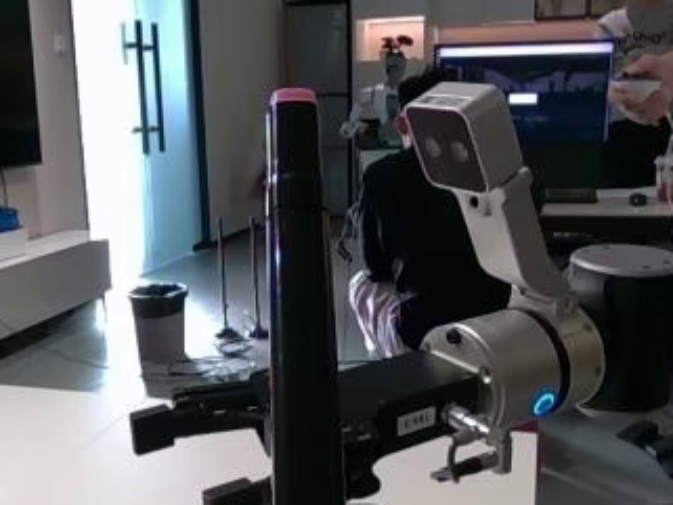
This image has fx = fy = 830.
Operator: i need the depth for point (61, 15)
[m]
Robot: 4.23 metres
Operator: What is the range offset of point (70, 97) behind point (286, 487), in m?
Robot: 4.15 metres
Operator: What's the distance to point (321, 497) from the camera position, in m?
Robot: 0.17 metres
